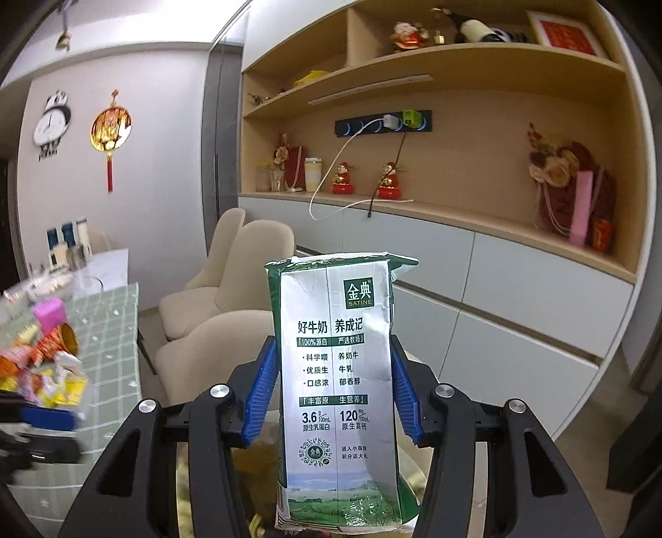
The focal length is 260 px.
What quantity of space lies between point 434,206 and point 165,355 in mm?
1138

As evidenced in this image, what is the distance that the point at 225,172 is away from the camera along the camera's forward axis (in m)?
1.454

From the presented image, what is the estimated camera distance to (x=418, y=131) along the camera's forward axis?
2.607 ft

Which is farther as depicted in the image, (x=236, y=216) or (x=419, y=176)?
(x=236, y=216)

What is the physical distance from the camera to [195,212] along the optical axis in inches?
76.93

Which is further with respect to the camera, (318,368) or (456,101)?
(456,101)

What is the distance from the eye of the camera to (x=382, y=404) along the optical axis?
9.3 centimetres

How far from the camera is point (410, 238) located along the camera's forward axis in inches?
24.96

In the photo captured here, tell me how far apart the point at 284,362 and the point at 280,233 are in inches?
29.16

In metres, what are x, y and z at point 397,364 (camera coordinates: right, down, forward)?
(0.026, 0.034, 0.095)

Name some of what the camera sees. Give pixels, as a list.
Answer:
- pink box (50, 317)
- gold can (68, 337)

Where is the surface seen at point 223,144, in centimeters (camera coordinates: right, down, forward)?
(-71.6, -88.2, 141.2)

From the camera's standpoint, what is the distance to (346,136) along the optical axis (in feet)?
3.390

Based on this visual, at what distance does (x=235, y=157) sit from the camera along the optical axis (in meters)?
1.317

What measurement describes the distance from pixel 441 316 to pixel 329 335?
1.900ft

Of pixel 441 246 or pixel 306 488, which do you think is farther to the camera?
pixel 441 246

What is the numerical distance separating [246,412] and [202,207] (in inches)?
90.07

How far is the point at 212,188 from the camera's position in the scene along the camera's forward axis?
1.682 metres
